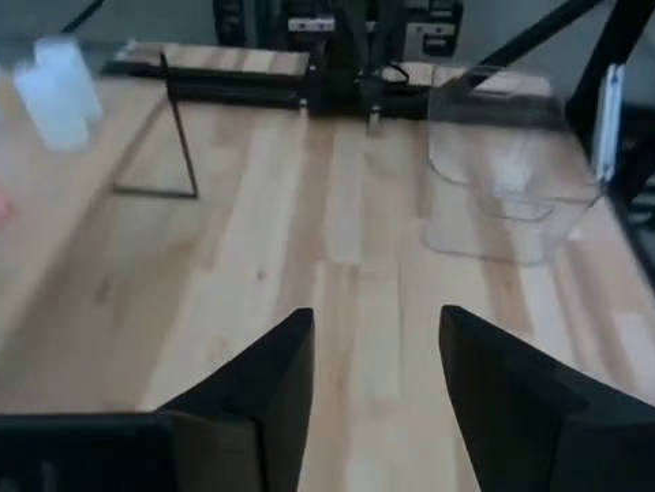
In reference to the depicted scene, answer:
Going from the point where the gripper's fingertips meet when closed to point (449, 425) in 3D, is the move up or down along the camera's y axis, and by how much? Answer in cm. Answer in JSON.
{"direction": "down", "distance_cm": 13.1}

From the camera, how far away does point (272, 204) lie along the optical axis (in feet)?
1.785

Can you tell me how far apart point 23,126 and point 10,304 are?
19.5 cm

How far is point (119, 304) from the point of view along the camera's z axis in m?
0.439

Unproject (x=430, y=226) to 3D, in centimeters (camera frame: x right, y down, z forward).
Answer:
(12.1, -2.3, 51.9)

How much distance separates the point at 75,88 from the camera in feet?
1.138

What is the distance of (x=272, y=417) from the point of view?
0.065m

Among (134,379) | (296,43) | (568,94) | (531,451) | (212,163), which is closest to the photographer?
(531,451)

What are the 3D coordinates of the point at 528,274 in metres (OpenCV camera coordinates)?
(0.222, 0.031, 0.480)

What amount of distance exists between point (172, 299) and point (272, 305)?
100 mm

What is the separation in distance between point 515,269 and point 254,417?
18.85 inches

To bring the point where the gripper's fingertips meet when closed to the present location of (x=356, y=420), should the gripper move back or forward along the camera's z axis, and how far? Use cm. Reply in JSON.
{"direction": "forward", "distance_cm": 26.0}

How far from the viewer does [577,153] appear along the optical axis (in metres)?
0.629

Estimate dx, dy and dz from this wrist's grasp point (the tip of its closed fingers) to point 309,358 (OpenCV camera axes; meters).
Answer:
(-0.016, 0.003, -0.019)

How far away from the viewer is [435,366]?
0.404 m

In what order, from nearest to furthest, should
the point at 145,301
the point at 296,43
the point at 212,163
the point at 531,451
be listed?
the point at 531,451 → the point at 145,301 → the point at 296,43 → the point at 212,163

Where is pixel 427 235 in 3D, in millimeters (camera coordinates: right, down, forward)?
(117, -12, 513)

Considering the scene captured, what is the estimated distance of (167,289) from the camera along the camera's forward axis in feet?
1.489

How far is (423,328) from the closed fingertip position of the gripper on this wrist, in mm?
338

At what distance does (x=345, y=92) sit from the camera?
663 millimetres

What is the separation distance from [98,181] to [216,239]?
6.93 inches

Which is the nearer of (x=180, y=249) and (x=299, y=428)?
(x=299, y=428)

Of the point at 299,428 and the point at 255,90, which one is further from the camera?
the point at 255,90

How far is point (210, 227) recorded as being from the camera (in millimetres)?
513

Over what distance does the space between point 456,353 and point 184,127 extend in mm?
630

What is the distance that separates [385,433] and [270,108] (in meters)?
0.511

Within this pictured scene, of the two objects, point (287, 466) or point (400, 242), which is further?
point (400, 242)
